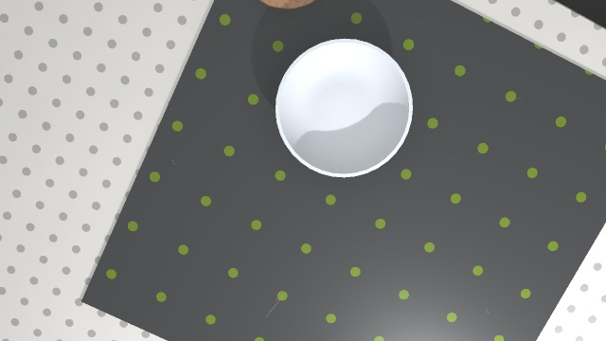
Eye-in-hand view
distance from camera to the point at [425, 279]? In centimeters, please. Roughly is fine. Depth: 39 cm.
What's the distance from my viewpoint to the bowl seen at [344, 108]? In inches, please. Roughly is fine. The depth is 14 in.
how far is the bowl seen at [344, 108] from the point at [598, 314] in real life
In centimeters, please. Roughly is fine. I'd say 31 cm.
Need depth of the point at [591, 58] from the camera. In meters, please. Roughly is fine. Depth: 0.37 m.
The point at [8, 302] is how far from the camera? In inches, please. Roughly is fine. About 16 in.
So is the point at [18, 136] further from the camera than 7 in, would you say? Yep.
